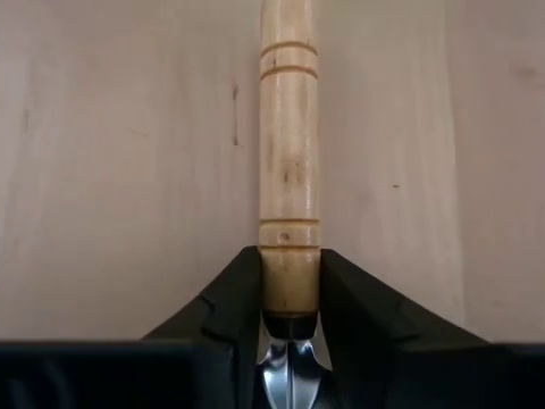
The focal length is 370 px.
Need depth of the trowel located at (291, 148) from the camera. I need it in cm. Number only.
9.8
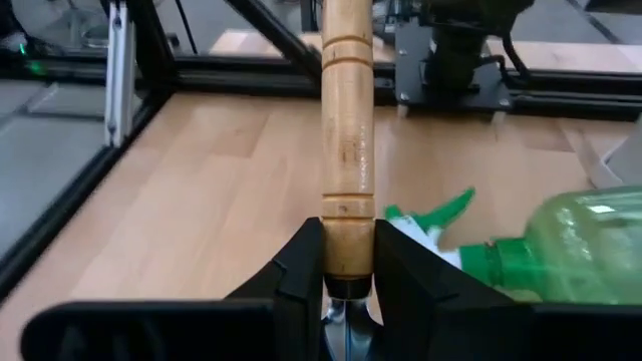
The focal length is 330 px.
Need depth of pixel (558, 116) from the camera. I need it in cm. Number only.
36.5
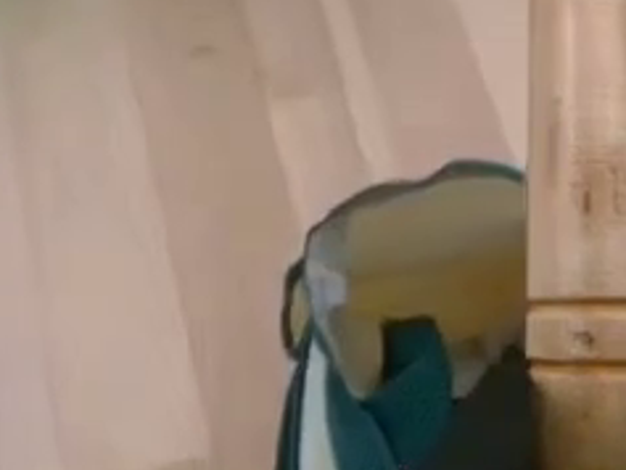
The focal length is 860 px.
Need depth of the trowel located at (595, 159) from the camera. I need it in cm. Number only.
10.2
